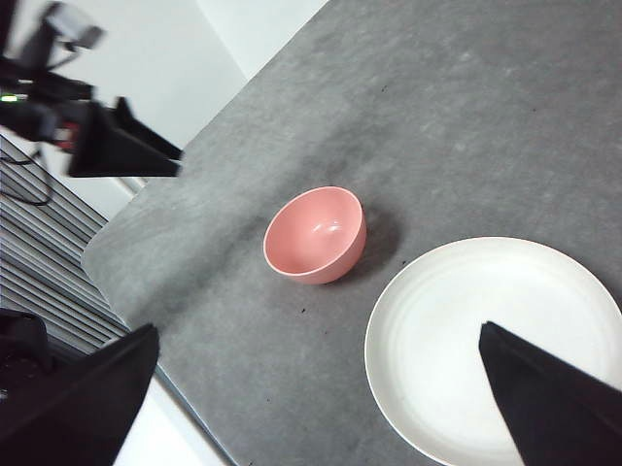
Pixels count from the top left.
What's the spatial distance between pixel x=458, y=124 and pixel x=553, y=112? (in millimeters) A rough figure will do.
~106 mm.
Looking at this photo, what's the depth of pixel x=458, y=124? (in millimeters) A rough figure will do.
~554 mm.
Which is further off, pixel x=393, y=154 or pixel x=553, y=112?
Pixel x=393, y=154.
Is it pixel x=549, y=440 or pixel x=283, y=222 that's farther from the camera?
Pixel x=283, y=222.
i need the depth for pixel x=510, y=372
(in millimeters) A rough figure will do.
~104 mm.
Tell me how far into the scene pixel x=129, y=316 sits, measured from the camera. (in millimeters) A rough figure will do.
~614 mm.
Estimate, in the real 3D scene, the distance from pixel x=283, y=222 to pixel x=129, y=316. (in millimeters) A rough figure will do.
~269 mm.
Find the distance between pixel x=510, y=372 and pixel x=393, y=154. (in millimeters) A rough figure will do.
~492 mm.
